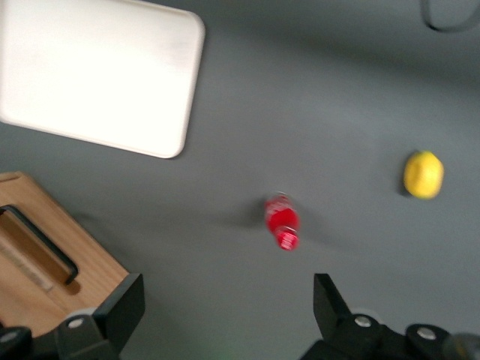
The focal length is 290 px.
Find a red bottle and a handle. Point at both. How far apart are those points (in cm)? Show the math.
Red bottle: pixel (282, 219), depth: about 44.4 cm
Handle: pixel (67, 262), depth: about 48.1 cm
Offset in the image plane: about 36.3 cm
Depth offset = 48.1 - 44.4 = 3.7 cm
Total distance = sqrt(offset in the image plane^2 + depth offset^2) = sqrt(36.3^2 + 3.7^2) = 36.5 cm
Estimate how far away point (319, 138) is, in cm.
55.6
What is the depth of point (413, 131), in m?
0.546
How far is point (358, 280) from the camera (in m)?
0.607
